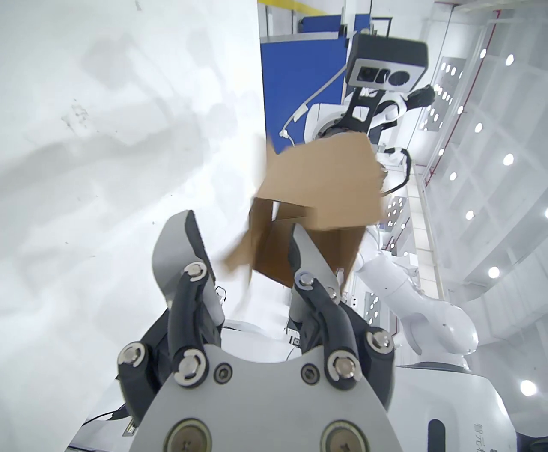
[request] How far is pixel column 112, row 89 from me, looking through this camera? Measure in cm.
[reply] approx. 19.0 centimeters
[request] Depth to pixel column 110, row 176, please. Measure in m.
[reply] approx. 0.210 meters
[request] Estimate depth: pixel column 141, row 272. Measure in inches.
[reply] approx. 10.7 inches
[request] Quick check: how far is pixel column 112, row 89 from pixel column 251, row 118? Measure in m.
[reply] approx. 0.309 meters
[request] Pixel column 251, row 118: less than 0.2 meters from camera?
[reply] no
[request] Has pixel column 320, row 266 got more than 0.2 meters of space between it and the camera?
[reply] no
